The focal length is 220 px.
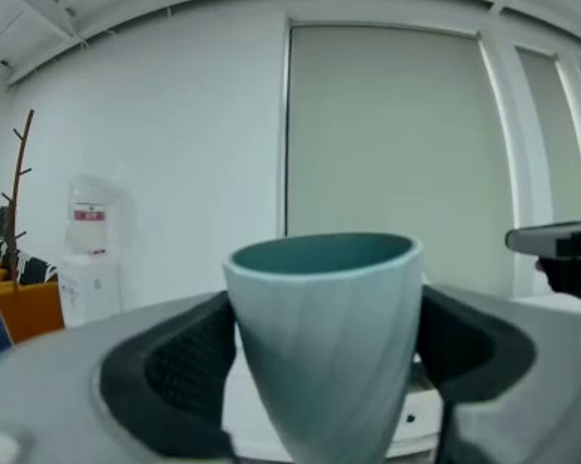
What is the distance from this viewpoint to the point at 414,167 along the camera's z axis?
1.235m

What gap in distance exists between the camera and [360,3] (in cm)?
104.0

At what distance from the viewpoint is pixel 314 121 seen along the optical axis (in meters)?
1.302

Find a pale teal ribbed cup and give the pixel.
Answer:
(324, 354)

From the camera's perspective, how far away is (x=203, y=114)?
124.2cm

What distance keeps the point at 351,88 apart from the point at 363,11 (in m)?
0.686

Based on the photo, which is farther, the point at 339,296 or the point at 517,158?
the point at 517,158

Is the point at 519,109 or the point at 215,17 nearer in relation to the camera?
the point at 519,109

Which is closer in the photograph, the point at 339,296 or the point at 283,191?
the point at 339,296

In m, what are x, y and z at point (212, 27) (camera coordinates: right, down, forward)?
(-0.627, -1.466, 1.206)

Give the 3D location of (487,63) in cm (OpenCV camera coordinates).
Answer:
(157.2, -126.7, 106.4)

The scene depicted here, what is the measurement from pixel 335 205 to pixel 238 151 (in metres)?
0.651

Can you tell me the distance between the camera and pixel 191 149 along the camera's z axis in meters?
1.263

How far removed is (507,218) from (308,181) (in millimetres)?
1404

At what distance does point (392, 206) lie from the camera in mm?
1269

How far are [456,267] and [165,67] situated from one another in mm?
2444

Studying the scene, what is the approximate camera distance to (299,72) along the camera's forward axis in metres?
1.295

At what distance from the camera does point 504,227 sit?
46.06 inches
